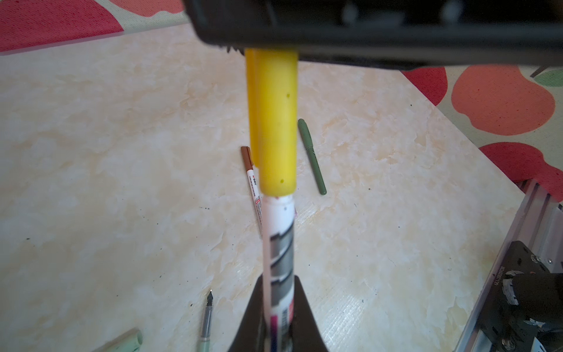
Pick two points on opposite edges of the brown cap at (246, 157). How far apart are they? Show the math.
Actual size ≈ 3.7 cm
Edges: (244, 146), (249, 169)
Size in the image = √((249 - 244)² + (169 - 146)²) = 24 px
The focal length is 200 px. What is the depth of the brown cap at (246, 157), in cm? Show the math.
Distance from the camera = focal length · actual size / size in the image = 200 · 3.7 / 24 = 30.8 cm
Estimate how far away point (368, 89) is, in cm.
47.1
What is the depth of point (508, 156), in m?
0.489
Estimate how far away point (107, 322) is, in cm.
20.7
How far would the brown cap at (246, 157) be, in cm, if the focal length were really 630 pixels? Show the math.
Distance from the camera = focal length · actual size / size in the image = 630 · 3.7 / 24 = 97.1 cm
